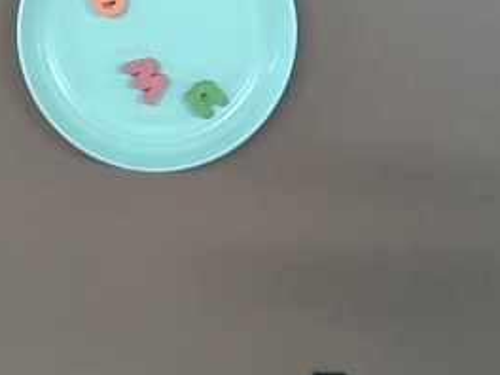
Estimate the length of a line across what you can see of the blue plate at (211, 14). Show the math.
Actual size ≈ 19.8 cm
Opposite edges: (17, 32), (296, 32)
Apparent size = 296 − 17 = 279 px
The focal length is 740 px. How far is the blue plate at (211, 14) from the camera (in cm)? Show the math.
Depth = focal length × actual size / apparent size = 740 × 19.8 / 279 = 52.5 cm
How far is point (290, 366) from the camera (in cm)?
59.6
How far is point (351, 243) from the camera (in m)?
0.576
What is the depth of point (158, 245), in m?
0.577
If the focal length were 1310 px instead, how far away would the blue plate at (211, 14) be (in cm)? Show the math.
Depth = focal length × actual size / apparent size = 1310 × 19.8 / 279 = 93.0 cm
